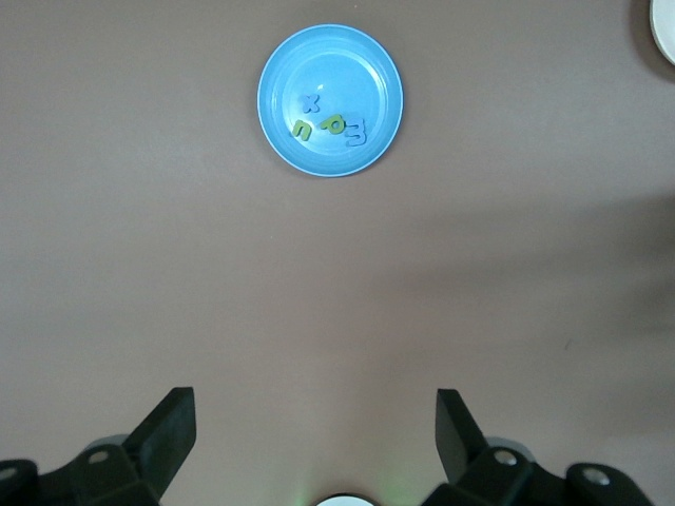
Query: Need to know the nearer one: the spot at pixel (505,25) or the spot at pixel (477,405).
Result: The spot at pixel (505,25).
